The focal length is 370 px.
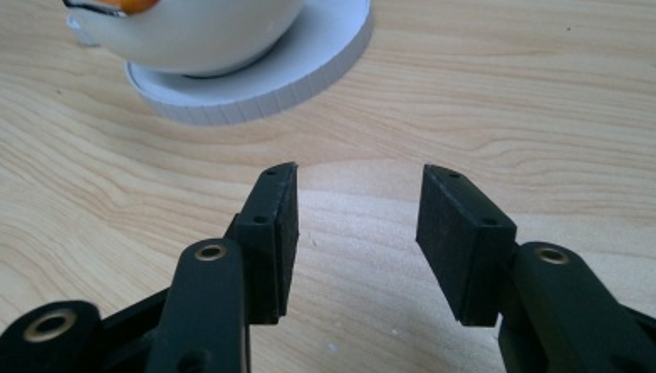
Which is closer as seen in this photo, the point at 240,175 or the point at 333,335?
the point at 333,335

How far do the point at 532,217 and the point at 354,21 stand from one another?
0.494 feet

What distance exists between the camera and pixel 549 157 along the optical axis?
157mm

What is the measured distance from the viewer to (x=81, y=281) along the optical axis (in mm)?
165

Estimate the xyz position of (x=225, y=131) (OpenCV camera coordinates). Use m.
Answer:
(-0.057, -0.030, 0.203)

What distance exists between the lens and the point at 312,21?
0.747ft

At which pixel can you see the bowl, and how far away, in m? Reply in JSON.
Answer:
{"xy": [200, 22], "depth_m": 0.159}

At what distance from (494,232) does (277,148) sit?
13.3 centimetres

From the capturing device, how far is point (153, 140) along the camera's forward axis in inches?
8.32

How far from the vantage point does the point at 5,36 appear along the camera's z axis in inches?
13.13

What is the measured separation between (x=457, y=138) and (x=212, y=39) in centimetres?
12.4

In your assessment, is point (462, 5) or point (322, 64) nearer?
point (322, 64)

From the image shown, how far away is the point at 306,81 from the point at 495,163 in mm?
105

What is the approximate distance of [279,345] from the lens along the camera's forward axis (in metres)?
0.13

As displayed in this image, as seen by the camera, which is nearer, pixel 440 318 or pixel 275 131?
pixel 440 318

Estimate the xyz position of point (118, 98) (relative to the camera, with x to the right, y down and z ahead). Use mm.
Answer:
(-140, -59, 243)

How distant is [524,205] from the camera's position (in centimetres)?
14.7

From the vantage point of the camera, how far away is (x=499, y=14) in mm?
220
